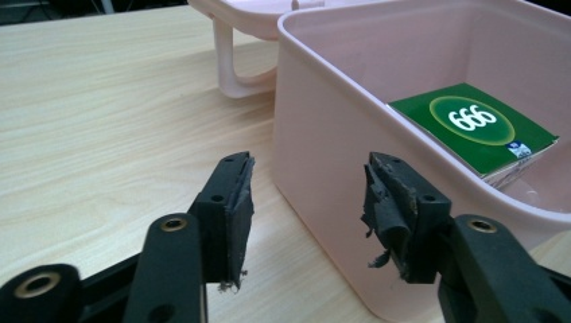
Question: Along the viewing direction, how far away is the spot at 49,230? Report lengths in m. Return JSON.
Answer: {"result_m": 0.193}

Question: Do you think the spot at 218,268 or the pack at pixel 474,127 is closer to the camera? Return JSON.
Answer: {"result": "spot at 218,268"}

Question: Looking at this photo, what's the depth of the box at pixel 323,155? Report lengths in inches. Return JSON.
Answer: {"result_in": 6.2}

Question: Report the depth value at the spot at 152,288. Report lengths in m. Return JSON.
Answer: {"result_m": 0.052}

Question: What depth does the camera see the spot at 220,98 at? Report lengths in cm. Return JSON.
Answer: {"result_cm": 31.4}

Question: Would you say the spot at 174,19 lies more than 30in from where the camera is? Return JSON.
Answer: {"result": false}

